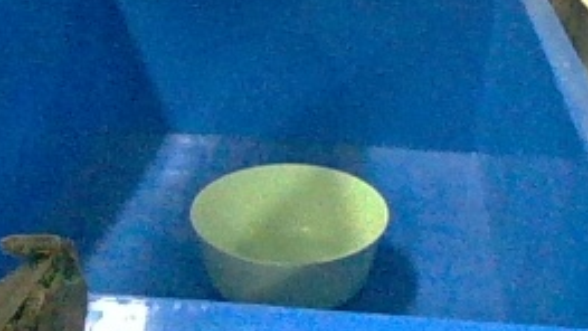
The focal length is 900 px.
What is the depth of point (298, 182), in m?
0.602
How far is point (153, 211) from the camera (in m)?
0.633
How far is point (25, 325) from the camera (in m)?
0.083
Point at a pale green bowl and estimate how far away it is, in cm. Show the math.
Pixel: (291, 233)
Endpoints: (196, 226), (376, 242)
Size in the image = sqrt((376 - 196)**2 + (242 - 226)**2) = 181 px
Real size ~ 11.1 cm
Depth = focal length * real size / size in the image = 900 * 11.1 / 181 = 55.2 cm
